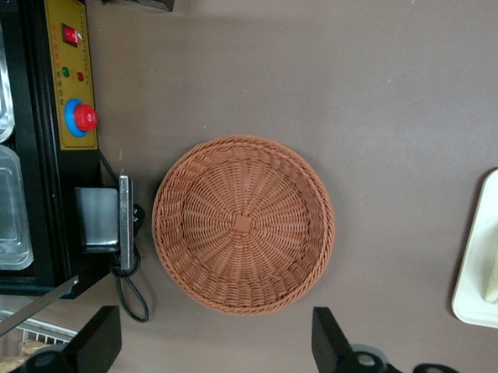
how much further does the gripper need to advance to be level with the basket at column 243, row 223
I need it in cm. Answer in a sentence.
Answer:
Projected onto the approach axis, the distance from the fingertips to the basket at column 243, row 223 comes to 38.5 cm.
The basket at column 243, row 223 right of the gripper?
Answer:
Yes.
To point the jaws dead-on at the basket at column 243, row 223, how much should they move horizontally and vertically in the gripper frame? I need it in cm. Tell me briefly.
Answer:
You'd move 1.4 cm to the right and 4.2 cm down.
